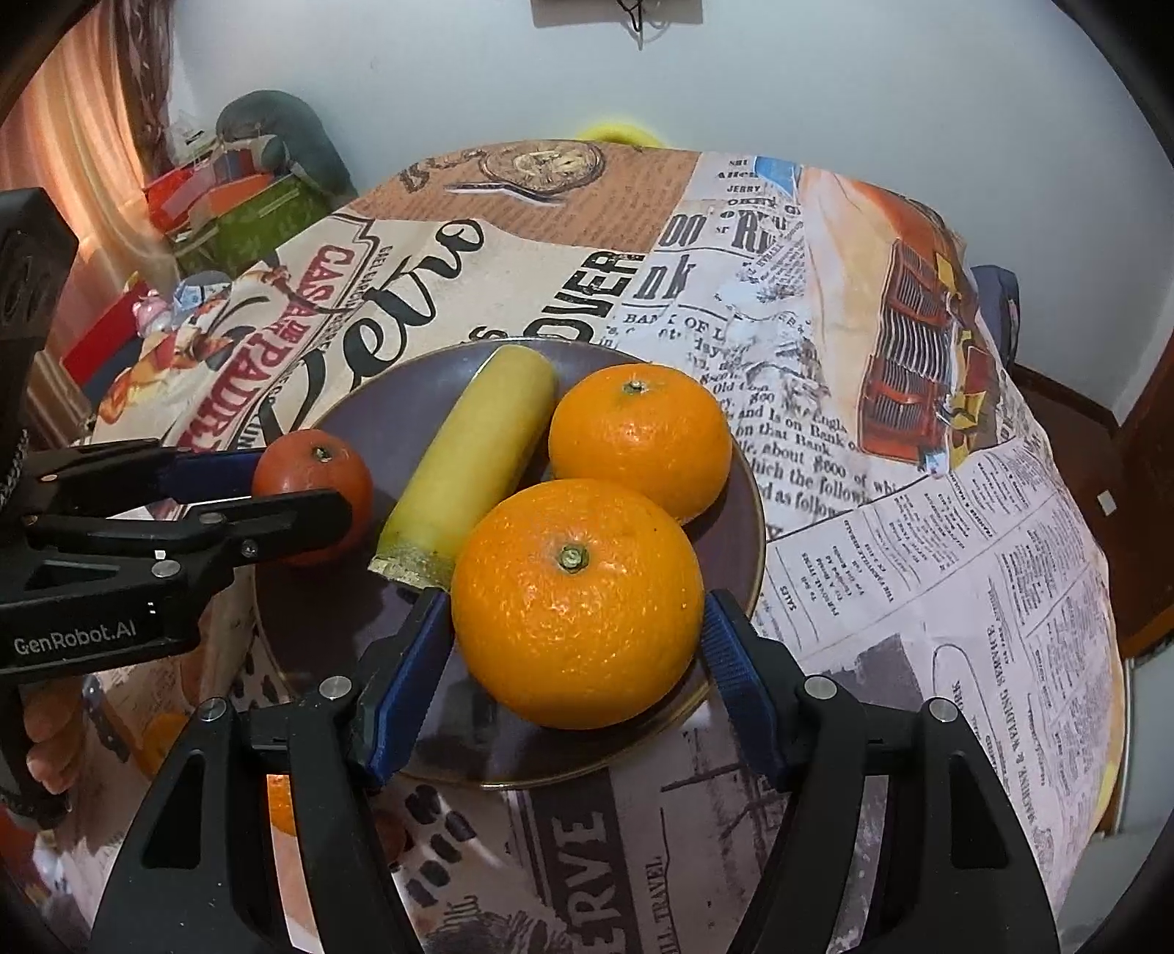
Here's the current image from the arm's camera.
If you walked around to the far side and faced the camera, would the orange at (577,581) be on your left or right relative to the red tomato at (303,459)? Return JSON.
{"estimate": "left"}
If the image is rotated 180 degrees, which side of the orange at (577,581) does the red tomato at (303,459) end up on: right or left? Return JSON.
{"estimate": "right"}
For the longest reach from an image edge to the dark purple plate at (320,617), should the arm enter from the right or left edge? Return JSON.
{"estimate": "right"}
